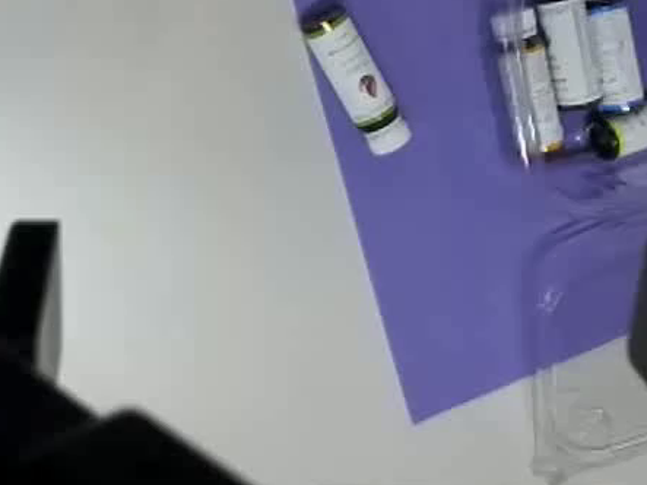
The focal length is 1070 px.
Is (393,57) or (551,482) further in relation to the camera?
(551,482)

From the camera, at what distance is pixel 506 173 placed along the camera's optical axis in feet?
1.984

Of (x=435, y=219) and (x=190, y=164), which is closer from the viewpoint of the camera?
(x=190, y=164)

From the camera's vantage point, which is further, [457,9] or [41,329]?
[457,9]

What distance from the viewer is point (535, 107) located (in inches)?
22.72

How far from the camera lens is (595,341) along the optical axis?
65.0cm

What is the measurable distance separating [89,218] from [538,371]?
275mm

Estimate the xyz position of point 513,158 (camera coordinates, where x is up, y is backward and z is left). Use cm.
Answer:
(4.7, -60.4, -10.1)

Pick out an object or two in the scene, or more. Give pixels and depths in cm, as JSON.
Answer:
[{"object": "loose bottle", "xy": [355, 75], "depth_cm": 53.6}]

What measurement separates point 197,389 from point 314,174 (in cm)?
12.7

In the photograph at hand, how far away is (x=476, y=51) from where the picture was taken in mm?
581

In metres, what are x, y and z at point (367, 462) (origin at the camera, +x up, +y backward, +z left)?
(-0.119, -0.610, -0.021)

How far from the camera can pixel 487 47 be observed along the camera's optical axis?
0.583 metres

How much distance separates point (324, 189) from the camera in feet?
1.856

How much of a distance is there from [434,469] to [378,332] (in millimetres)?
89

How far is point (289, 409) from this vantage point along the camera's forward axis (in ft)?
1.918

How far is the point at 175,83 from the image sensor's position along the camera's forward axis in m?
0.521

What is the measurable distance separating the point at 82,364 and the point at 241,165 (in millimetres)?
129
